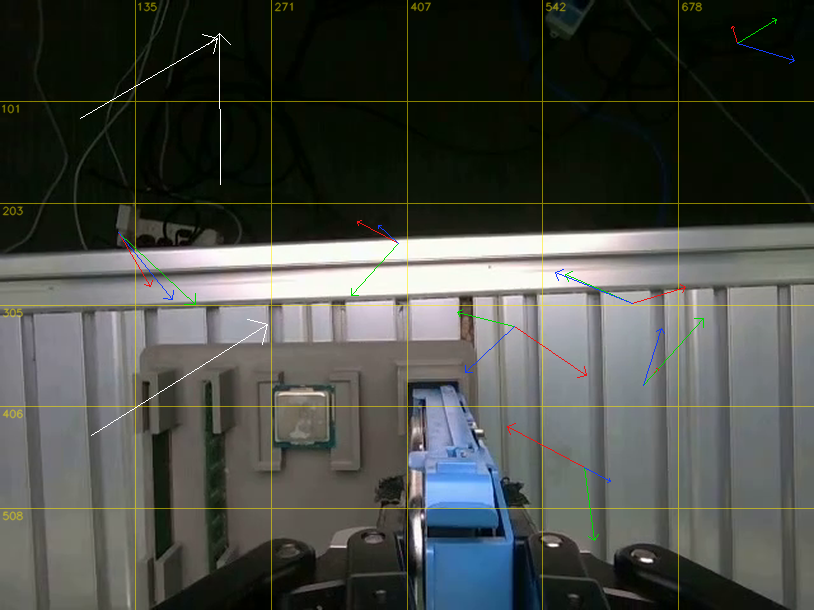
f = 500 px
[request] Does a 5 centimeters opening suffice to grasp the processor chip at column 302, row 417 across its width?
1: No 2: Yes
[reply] 2
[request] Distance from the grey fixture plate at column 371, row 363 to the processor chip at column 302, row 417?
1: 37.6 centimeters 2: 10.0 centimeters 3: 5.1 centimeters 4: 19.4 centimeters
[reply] 3
